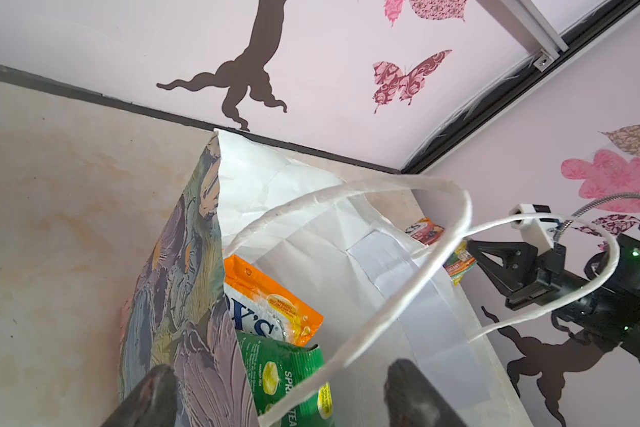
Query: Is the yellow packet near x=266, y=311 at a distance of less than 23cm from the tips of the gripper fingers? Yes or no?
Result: yes
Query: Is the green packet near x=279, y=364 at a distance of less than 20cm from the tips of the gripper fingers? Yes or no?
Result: yes
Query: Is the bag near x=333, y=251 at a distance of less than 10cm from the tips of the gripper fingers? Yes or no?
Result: no
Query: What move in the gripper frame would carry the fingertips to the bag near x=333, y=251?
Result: right: 5.1cm, then down: 9.5cm, then forward: 18.7cm
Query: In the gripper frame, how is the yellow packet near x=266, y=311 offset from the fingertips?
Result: left: 0.8cm, then down: 10.4cm, then forward: 13.1cm
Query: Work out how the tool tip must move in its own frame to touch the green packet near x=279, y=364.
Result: right: 0.1cm, then down: 9.8cm, then forward: 8.3cm
